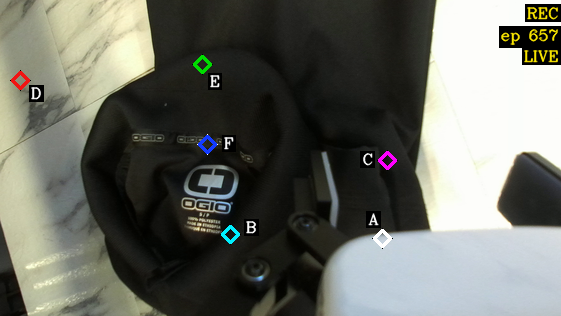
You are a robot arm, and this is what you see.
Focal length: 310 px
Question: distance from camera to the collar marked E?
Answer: 8.3 inches.

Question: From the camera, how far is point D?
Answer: 13.0 inches.

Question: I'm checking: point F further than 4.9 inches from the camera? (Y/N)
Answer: Y.

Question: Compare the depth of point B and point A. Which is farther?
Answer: Point B.

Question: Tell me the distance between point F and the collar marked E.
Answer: 2.1 inches.

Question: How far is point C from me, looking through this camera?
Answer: 7.4 inches.

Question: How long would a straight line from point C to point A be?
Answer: 4.7 inches.

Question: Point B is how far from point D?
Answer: 12.1 inches.

